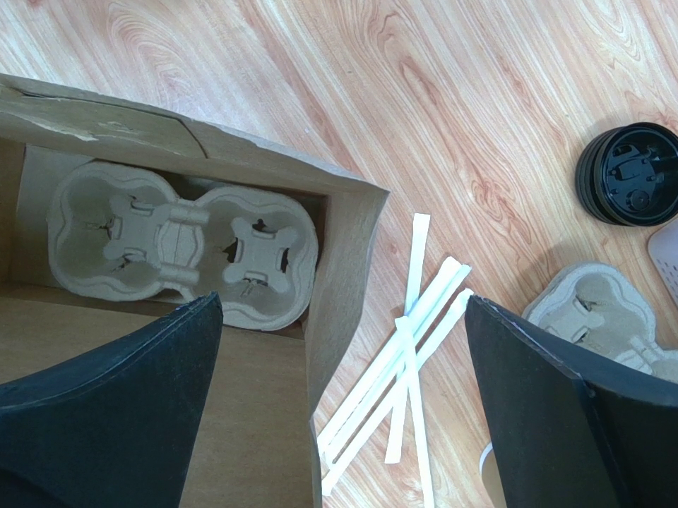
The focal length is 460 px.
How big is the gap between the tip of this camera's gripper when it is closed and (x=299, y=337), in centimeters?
23.7

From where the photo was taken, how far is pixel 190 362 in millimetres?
121

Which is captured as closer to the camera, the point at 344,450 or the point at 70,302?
the point at 70,302

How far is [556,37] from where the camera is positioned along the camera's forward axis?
42.2 centimetres

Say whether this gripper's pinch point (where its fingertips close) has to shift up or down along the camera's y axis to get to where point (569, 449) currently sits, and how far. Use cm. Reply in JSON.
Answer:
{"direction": "down", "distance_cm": 1.8}

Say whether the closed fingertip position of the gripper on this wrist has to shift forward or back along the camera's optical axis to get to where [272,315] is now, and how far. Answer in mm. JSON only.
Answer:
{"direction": "forward", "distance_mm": 208}

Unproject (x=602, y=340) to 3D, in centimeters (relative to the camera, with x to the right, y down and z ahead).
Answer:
(24.8, 8.1, 42.2)

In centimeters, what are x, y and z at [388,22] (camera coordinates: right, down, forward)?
(4.5, -20.9, 40.8)

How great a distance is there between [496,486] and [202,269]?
33.3 centimetres

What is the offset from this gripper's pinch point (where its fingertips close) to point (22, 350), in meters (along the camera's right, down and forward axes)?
(-0.188, 0.040, 0.119)

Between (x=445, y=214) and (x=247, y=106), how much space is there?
0.206 m

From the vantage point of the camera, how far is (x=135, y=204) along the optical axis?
375 mm

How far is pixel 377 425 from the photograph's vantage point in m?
0.436

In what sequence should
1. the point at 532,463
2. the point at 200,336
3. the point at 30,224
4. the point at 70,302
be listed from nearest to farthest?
the point at 532,463 → the point at 200,336 → the point at 70,302 → the point at 30,224

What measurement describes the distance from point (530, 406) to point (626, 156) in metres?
0.397

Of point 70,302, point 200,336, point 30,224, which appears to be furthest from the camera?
point 30,224

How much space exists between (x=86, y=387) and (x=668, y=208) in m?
0.465

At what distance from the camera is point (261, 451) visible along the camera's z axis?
0.205 meters

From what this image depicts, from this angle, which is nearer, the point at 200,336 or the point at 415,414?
the point at 200,336

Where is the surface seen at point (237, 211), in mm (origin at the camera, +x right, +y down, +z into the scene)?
(-83, -35, 376)

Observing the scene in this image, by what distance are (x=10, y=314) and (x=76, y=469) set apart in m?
0.310

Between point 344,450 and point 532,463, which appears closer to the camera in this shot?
point 532,463

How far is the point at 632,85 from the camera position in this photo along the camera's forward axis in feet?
1.419

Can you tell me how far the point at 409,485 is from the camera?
447 mm

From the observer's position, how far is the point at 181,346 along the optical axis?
0.115 m

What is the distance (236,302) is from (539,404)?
0.301m

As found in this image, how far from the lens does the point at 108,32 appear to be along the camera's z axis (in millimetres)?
387
